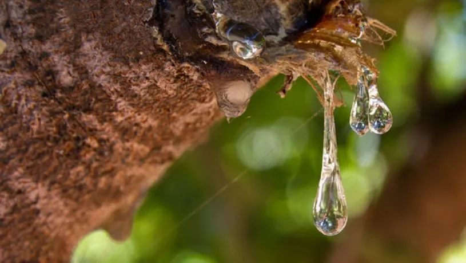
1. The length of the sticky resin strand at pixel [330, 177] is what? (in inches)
The estimate for the length of the sticky resin strand at pixel [330, 177] is 1 inch.
